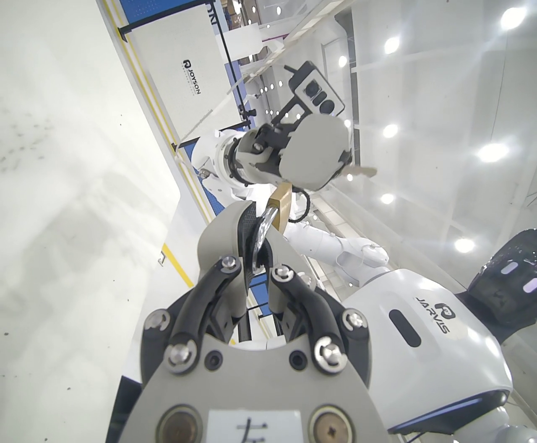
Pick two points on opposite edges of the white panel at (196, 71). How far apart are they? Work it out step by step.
Real span ≈ 94.4 cm
Edges: (155, 86), (223, 62)
Span in pixels = √((223 − 155)² + (86 − 62)²) = 72 px
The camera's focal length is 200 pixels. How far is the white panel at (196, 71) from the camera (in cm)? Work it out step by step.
Distance = focal length × real span / span in pixels = 200 × 94.4 / 72 = 262.2 cm
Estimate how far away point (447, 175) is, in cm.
591.9
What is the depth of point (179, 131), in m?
2.949
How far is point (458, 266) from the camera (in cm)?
641.4
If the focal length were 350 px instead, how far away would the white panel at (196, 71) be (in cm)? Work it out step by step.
Distance = focal length × real span / span in pixels = 350 × 94.4 / 72 = 458.9 cm
